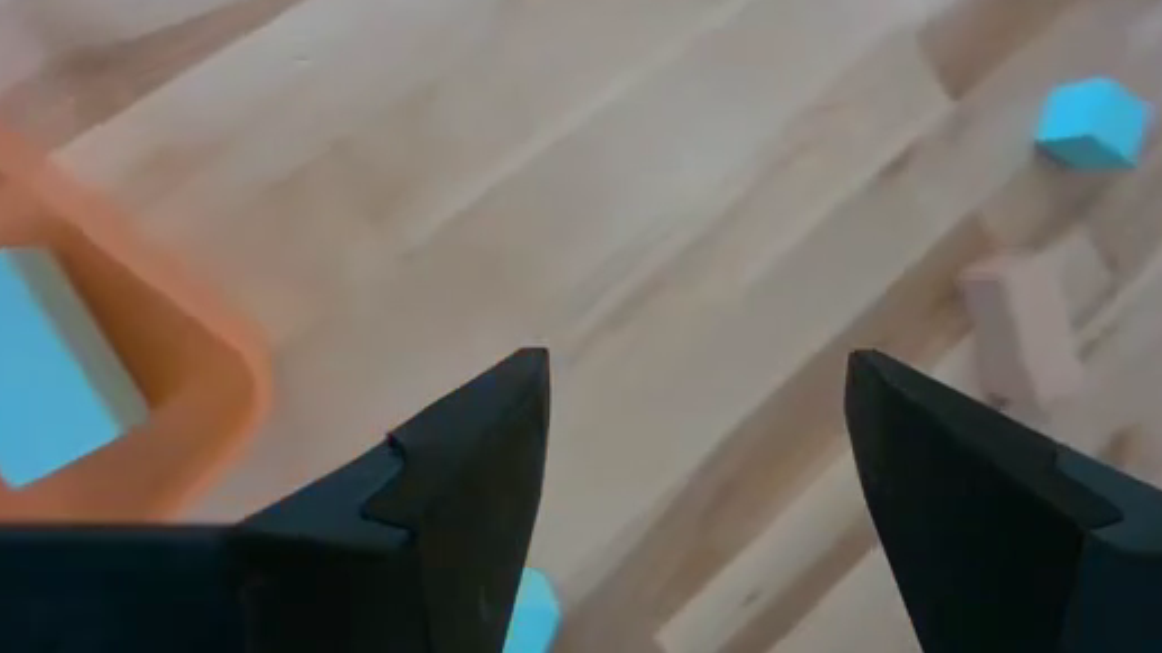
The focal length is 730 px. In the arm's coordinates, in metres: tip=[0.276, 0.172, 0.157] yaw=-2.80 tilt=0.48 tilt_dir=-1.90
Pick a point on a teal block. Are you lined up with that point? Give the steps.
Teal block: pixel (23, 364)
Going straight down, the gripper lands at: (532, 321)
Offset right in the picture ≈ -0.146 m
Offset up in the picture ≈ -0.008 m
Picture right, in the arm's axes = (cos(yaw), sin(yaw)) = (cos(-2.80), sin(-2.80)) = (-0.942, -0.335)
Picture up, in the arm's axes = (-sin(yaw), cos(yaw)) = (0.335, -0.942)
Move = offset right × picture right + offset up × picture up = -0.146 × (-0.942, -0.335) + (-0.008) × (0.335, -0.942) = (0.135, 0.056) m
Target = tip + move = (0.276, 0.172) + (0.135, 0.056) = (0.411, 0.228) m
Distance to move = √(0.135² + 0.056²) = 0.146 m
Lined up (within 0.02 m)? 0.146 ≥ 0.02, so no
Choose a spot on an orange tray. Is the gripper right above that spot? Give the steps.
Orange tray: pixel (225, 378)
Going straight down, the gripper lands at: (532, 321)
Offset right in the picture ≈ -0.104 m
Offset up in the picture ≈ -0.017 m
Picture right, in the arm's axes = (cos(yaw), sin(yaw)) = (cos(-2.80), sin(-2.80)) = (-0.942, -0.335)
Picture up, in the arm's axes = (-sin(yaw), cos(yaw)) = (0.335, -0.942)
Move = offset right × picture right + offset up × picture up = -0.104 × (-0.942, -0.335) + (-0.017) × (0.335, -0.942) = (0.092, 0.051) m
Target = tip + move = (0.276, 0.172) + (0.092, 0.051) = (0.368, 0.223) m
Distance to move = √(0.092² + 0.051²) = 0.105 m
Lined up (within 0.02 m)? 0.105 ≥ 0.02, so no
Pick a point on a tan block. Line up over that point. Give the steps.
Tan block: pixel (1024, 319)
Going straight down, the gripper lands at: (532, 321)
Offset right in the picture ≈ 0.210 m
Offset up in the picture ≈ -0.003 m
Picture right, in the arm's axes = (cos(yaw), sin(yaw)) = (cos(-2.80), sin(-2.80)) = (-0.942, -0.335)
Picture up, in the arm's axes = (-sin(yaw), cos(yaw)) = (0.335, -0.942)
Move = offset right × picture right + offset up × picture up = 0.210 × (-0.942, -0.335) + (-0.003) × (0.335, -0.942) = (-0.199, -0.068) m
Target = tip + move = (0.276, 0.172) + (-0.199, -0.068) = (0.077, 0.104) m
Distance to move = √((-0.199)² + (-0.068)²) = 0.210 m
Lined up already (within 0.02 m)? 0.210 ≥ 0.02, so no
